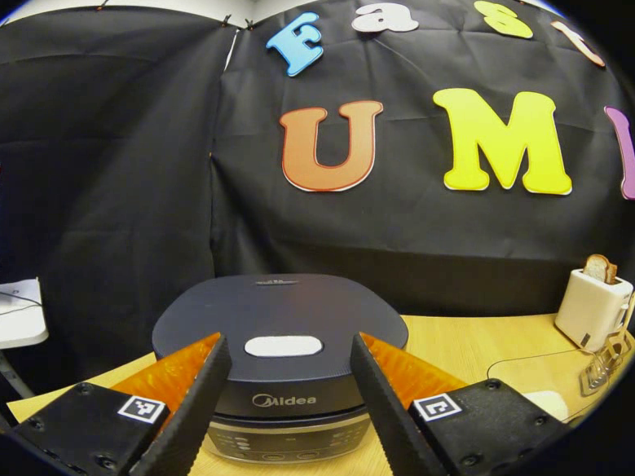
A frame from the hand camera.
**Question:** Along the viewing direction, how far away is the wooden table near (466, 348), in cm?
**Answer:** About 38.8 cm from the camera.

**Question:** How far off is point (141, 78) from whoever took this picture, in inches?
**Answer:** Point (141, 78) sits about 20.1 in away.

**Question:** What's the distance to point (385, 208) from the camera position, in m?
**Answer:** Depth: 0.560 m.

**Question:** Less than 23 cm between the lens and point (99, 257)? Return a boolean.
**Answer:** False

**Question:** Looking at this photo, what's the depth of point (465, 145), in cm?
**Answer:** Estimated at 47.1 cm.

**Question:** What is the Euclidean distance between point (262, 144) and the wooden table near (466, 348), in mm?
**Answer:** About 742 mm apart.

